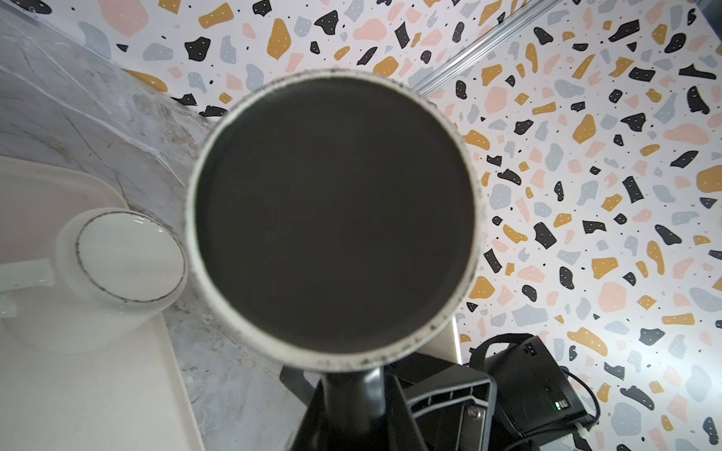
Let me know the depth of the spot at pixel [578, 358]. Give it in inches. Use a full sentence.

Along the camera's viewing axis, the spot at pixel [578, 358] is 22.4 inches out.

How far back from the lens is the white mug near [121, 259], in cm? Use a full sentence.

Seen from the camera, the white mug near [121, 259] lies at a depth of 18.4 centimetres.

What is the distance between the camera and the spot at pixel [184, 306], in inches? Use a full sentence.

Looking through the camera, the spot at pixel [184, 306] is about 11.6 inches away.

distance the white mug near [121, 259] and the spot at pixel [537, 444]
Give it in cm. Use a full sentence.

Measured in 3D, the distance from the white mug near [121, 259] to the spot at pixel [537, 444] is 32.6 centimetres.

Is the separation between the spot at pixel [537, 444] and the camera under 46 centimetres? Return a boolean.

true

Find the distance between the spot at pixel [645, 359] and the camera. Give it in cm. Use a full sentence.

The camera sees the spot at pixel [645, 359] at a depth of 53.6 centimetres.

